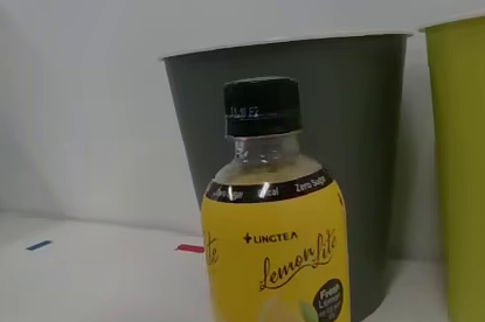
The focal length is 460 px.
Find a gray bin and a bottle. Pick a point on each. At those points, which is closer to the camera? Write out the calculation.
Gray bin: pixel (350, 103), depth ≈ 31.3 cm
Bottle: pixel (276, 243), depth ≈ 17.2 cm
Comparison: 17.2 < 31.3
Answer: bottle
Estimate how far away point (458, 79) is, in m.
0.276
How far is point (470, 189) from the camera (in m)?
0.295
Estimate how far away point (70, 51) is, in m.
0.626
